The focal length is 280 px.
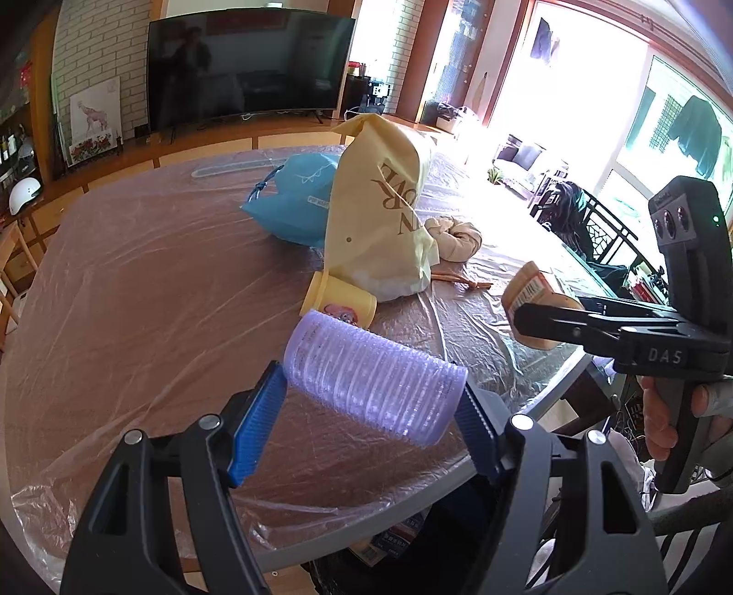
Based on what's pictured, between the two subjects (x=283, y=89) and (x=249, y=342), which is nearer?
(x=249, y=342)

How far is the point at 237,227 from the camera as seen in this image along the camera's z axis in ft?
0.746

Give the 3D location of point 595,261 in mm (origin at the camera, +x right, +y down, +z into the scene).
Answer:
(1722, -283, 1542)

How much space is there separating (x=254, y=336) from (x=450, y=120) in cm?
249.7

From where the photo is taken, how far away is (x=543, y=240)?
35.0cm

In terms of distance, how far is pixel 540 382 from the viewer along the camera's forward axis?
0.591ft

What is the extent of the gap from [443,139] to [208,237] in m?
2.334

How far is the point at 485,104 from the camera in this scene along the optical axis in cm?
187.6

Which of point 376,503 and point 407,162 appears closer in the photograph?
point 376,503

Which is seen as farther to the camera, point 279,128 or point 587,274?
point 279,128

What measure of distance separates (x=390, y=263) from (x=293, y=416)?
0.351ft

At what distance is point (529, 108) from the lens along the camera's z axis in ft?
7.520

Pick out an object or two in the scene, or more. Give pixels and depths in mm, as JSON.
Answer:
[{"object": "jar", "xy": [534, 293], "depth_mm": 141}]

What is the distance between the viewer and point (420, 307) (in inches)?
8.12

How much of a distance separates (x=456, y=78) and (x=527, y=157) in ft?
4.378

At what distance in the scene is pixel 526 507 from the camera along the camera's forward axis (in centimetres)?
4.0

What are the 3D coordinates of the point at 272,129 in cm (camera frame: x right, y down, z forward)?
(-51.3, -96.8, 132.7)

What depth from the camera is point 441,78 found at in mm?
1796
